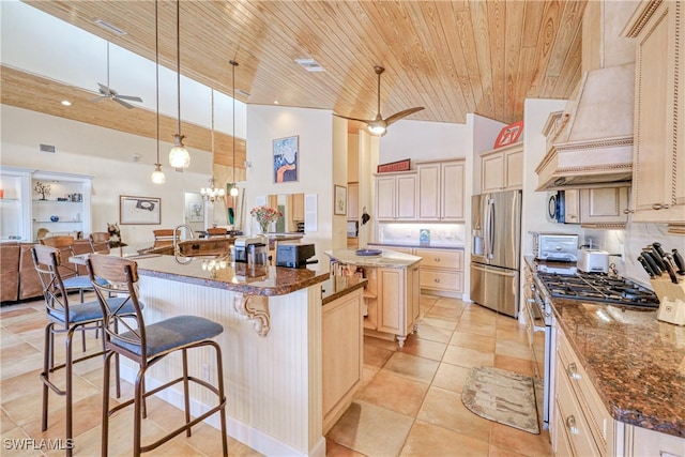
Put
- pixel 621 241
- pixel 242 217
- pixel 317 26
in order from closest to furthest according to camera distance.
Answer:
pixel 621 241 < pixel 317 26 < pixel 242 217

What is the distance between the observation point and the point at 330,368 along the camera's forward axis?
183cm

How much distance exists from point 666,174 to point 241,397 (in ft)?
7.81

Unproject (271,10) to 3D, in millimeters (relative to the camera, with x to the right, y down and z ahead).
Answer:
(-695, -2132, 2799)

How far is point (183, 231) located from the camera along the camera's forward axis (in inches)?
324

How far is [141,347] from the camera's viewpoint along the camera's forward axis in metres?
1.31

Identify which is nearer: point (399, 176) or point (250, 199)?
point (399, 176)

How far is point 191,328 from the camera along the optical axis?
1.54m

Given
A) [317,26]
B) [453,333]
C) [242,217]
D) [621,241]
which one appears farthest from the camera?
[242,217]

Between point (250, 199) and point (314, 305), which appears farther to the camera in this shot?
point (250, 199)

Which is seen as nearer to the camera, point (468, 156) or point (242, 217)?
point (468, 156)

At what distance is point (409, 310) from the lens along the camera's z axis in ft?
10.8

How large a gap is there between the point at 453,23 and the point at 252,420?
3.48 m

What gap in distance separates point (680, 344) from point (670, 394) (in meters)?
0.52

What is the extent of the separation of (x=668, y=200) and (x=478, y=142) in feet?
13.8

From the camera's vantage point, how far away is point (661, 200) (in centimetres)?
116

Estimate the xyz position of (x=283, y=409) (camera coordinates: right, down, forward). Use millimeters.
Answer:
(-337, 1027, 1627)

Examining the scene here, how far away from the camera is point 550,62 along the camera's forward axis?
293cm

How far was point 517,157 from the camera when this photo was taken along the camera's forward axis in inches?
162

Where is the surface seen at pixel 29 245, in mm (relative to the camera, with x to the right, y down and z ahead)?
(-4957, 271, 4539)

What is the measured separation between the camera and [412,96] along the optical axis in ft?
14.8

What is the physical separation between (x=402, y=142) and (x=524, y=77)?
275 cm

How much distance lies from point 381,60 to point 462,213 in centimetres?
294
